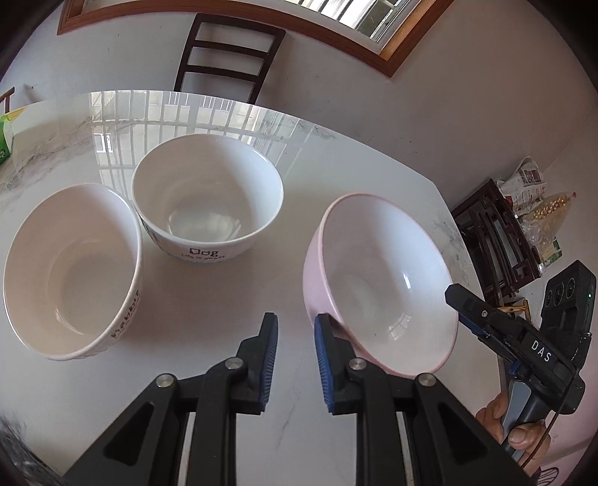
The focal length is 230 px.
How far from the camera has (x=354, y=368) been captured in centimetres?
7.4

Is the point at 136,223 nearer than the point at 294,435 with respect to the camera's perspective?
Yes

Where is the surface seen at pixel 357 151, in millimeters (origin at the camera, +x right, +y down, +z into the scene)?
(122, -208, 401)

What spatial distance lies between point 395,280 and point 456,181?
1.78 meters

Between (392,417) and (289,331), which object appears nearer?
(392,417)

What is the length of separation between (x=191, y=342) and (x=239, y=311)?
0.150 feet

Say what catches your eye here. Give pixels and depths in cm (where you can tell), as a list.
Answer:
- pink bowl (381,283): 20.0 cm
- dark wooden stand (497,239)
- marble table (261,292): 19.0 cm
- dark chair (228,55)

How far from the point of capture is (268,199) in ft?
0.58

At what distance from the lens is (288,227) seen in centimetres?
23.6

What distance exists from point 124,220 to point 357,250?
0.604 ft

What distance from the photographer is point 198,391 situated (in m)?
0.07

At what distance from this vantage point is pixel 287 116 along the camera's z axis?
1.194 ft

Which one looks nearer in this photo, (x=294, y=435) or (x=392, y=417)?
(x=392, y=417)

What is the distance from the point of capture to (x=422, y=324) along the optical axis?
0.556 feet

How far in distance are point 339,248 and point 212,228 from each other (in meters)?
0.11

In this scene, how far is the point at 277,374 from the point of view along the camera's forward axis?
0.16m

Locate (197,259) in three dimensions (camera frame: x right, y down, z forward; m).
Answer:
(-0.064, 0.000, 0.140)

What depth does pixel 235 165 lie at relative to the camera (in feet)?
0.60
